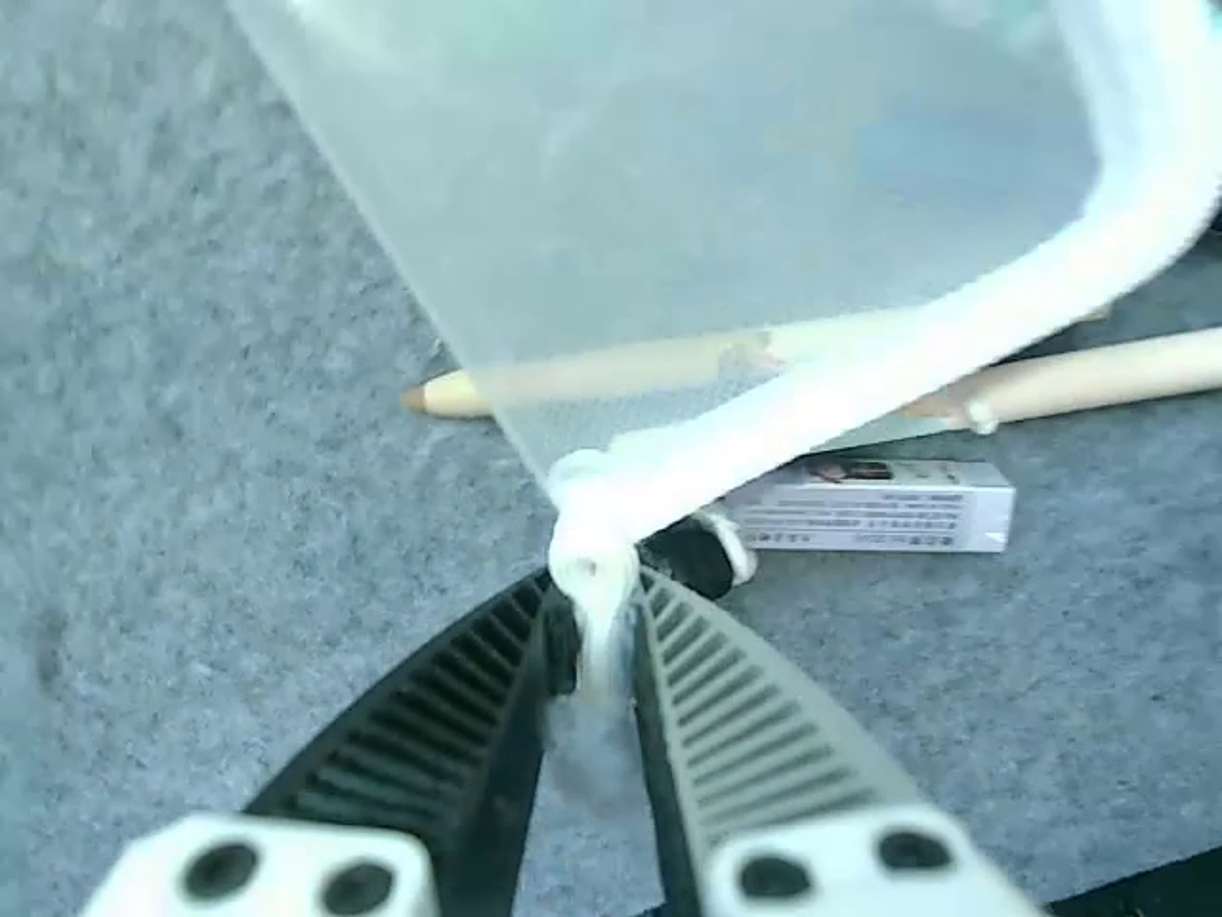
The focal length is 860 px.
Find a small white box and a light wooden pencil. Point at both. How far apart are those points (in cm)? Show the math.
Small white box: at (871, 505), depth ≈ 18.2 cm
Light wooden pencil: at (1129, 375), depth ≈ 16.8 cm
Offset in the image plane ≈ 5.3 cm
Depth offset = 18.2 − 16.8 = 1.4 cm
Straight-line distance = √(offset in the image plane² + depth offset²) = √(5.3² + 1.4²) = 5.5 cm
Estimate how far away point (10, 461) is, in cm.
21.3
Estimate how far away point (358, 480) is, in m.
0.21
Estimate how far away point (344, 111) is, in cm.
17.4
